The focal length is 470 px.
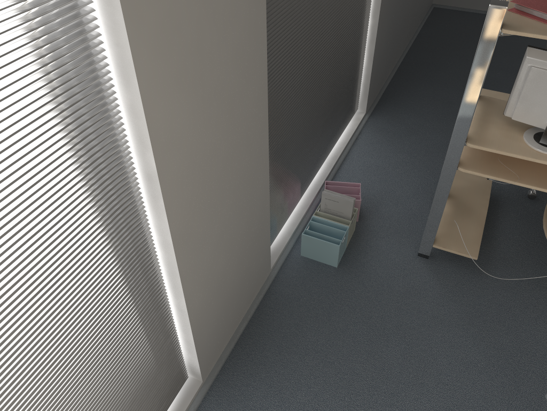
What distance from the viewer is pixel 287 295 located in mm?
2808

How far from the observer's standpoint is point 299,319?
8.80ft

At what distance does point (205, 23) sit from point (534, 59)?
1.66 m

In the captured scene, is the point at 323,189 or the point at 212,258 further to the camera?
the point at 323,189

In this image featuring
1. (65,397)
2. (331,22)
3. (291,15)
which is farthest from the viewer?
(331,22)

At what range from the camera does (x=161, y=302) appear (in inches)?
73.6

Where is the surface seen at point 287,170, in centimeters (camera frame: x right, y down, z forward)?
(8, -21, 287)

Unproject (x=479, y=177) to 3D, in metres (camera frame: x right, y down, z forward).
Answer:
(1.48, -0.20, 3.40)

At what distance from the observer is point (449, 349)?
2534 millimetres

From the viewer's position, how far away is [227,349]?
8.26 feet

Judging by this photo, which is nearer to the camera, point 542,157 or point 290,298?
point 542,157

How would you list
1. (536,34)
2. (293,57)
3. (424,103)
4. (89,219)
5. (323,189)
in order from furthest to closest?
1. (424,103)
2. (323,189)
3. (293,57)
4. (536,34)
5. (89,219)

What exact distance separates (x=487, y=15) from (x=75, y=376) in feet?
6.91

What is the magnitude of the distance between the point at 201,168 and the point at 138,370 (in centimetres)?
83

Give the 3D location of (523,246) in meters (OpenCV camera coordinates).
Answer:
(1.63, 0.27, 3.09)

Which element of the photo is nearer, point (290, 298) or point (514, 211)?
point (290, 298)

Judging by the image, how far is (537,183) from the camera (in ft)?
7.93

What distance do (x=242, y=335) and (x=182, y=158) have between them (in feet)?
4.42

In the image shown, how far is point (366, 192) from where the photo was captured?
350cm

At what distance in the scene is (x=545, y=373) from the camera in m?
2.43

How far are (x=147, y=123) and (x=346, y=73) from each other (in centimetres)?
247

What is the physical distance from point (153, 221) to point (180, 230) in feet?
0.35

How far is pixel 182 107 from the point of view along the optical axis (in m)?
1.51
